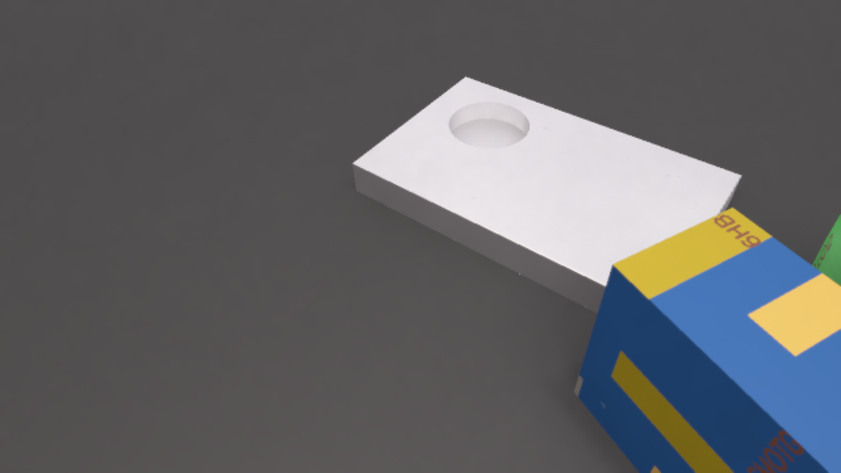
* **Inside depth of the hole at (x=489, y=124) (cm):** 1.1
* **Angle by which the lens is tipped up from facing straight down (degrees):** 45
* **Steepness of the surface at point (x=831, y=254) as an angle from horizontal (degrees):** 88
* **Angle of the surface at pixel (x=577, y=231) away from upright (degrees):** 90
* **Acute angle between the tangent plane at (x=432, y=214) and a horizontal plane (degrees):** 90
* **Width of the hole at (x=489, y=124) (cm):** 4.4
